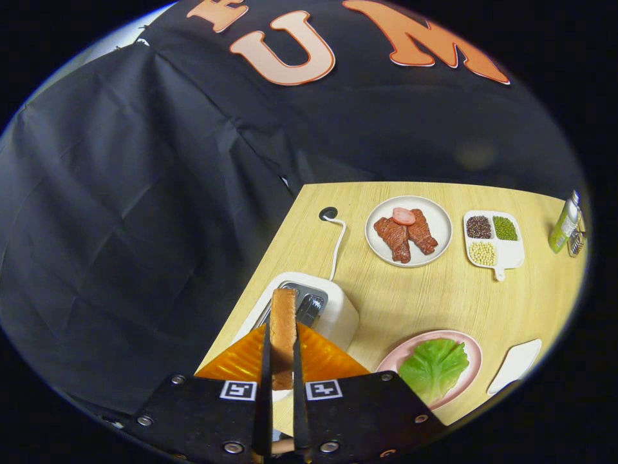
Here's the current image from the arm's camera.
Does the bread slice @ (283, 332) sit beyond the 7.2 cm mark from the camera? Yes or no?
yes
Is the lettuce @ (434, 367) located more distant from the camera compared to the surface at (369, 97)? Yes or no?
no
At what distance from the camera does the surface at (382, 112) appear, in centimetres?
52.6 cm
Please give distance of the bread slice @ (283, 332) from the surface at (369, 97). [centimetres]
68.6 cm
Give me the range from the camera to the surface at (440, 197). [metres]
0.505 m
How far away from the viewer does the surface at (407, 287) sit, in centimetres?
38.5 cm
